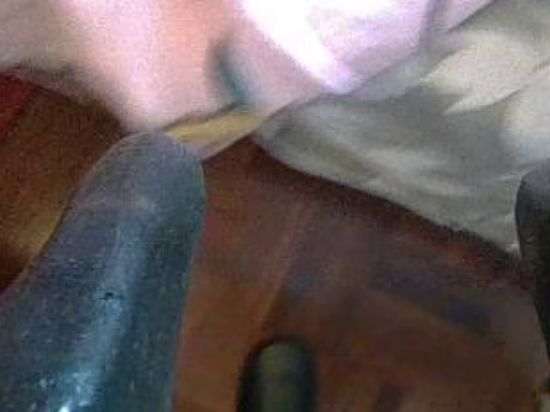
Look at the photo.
Q1. Length of the straight line joining the spot at <118, 20> and the spot at <486, 197>? Use millimetres. Reply in plain English.
A1. Roughly 186 mm.

Q2. Quick one: depth of the spot at <211, 131>? Use millimetres. Reply in plain English.
A2. About 246 mm from the camera.

Q3. Who's farther from the camera here, the spot at <486, 197> or the spot at <143, 25>? Reply in plain English.
A3. The spot at <486, 197> is further.

Q4. how much behind the spot at <193, 90> is the spot at <316, 330>
Use millimetres. Reply in plain English.
A4. 442 mm.

Q5. What's the depth to the spot at <100, 314>? Use millimetres. Reply in plain English.
A5. 63 mm from the camera.

Q6. distance the spot at <143, 25> and the spot at <316, 330>
Use millimetres. Reply in plain English.
A6. Looks like 492 mm.

